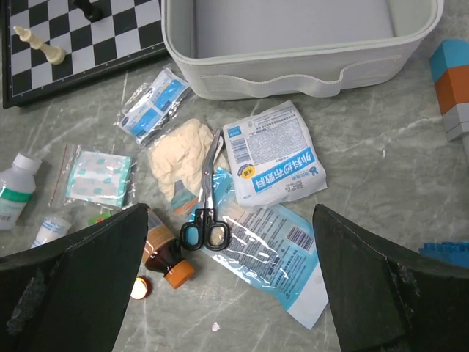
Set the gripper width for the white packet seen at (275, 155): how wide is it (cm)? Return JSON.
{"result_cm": 9.4}
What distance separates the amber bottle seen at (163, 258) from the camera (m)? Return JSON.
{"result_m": 0.309}
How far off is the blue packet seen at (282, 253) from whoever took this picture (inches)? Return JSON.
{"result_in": 11.9}
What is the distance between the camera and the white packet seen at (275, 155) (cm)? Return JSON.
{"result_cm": 31.9}
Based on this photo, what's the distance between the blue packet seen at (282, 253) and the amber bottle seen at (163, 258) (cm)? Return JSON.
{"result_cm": 12.8}
